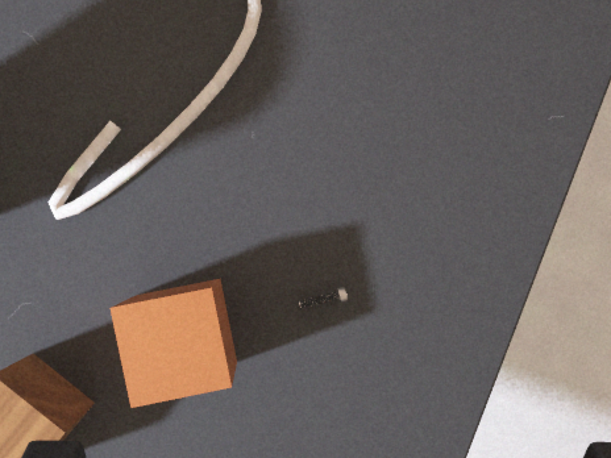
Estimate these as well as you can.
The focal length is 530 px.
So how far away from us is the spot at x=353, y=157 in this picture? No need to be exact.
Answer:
229 mm
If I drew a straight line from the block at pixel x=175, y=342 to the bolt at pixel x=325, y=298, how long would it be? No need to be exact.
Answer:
67 mm
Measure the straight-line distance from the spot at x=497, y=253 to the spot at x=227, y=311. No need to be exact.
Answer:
120 mm
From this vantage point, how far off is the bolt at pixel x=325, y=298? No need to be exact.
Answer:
223 mm
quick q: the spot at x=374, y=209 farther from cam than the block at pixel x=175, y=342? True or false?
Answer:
true
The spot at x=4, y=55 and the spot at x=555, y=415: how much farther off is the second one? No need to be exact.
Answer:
656 mm
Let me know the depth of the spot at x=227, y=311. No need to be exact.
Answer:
224 mm
